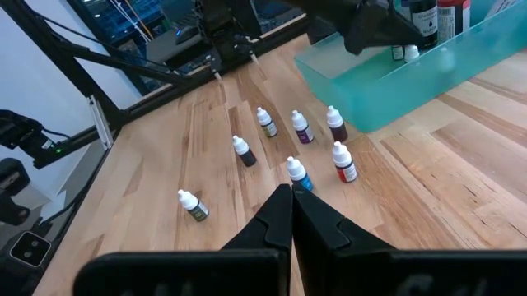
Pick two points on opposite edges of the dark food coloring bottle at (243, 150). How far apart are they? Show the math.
Actual size ≈ 4.7 cm
Edge pixels: (234, 136), (252, 164)
Size in pixels = √((252 - 234)² + (164 - 136)²) = 33 px
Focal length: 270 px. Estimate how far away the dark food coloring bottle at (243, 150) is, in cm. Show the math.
Distance from the camera = focal length × actual size / size in pixels = 270 × 4.7 / 33 = 38.5 cm
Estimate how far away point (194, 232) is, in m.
0.324
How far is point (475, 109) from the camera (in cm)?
28.8
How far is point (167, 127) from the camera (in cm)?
61.4
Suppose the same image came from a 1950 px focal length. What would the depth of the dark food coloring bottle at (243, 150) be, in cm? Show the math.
Distance from the camera = focal length × actual size / size in pixels = 1950 × 4.7 / 33 = 277.7 cm
